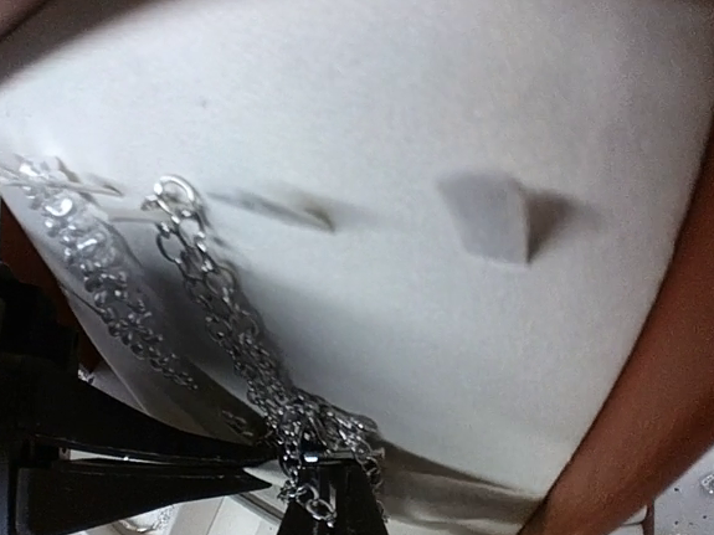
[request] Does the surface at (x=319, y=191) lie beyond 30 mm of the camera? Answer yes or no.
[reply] Yes.
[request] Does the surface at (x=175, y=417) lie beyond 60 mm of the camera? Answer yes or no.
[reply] Yes.
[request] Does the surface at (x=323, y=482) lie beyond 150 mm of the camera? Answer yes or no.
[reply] No.
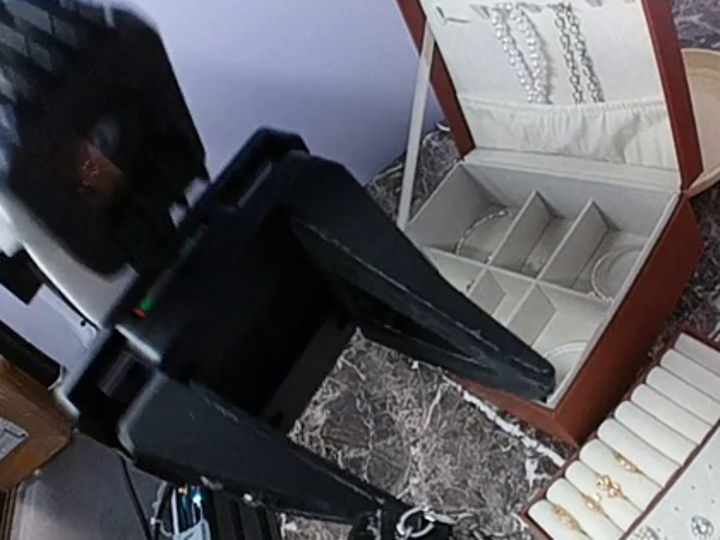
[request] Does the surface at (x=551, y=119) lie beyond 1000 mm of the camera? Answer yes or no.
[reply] No.
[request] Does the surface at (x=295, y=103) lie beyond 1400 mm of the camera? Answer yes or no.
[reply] No.
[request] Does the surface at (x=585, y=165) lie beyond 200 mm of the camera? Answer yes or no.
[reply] Yes.
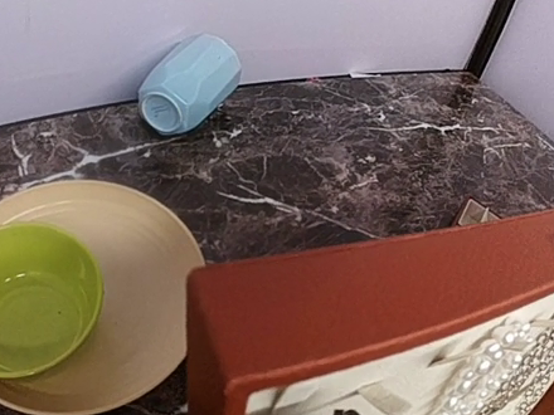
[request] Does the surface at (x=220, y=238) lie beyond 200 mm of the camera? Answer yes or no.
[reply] Yes.
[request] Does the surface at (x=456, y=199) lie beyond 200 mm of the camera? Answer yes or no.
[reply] Yes.
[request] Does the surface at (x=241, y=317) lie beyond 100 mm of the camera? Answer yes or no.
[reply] No.
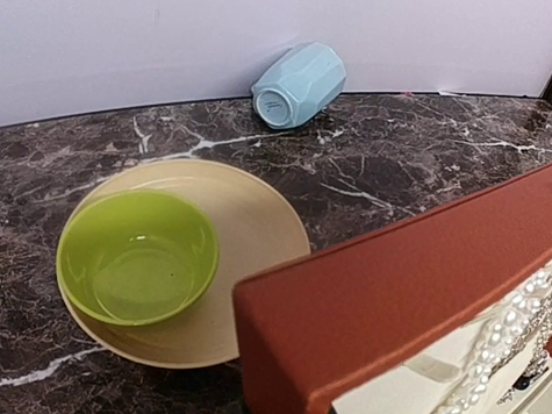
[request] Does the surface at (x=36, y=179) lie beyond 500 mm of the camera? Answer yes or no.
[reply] No.
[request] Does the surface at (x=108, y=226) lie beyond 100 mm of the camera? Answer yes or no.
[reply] Yes.
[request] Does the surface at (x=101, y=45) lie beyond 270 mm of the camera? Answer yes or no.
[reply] Yes.
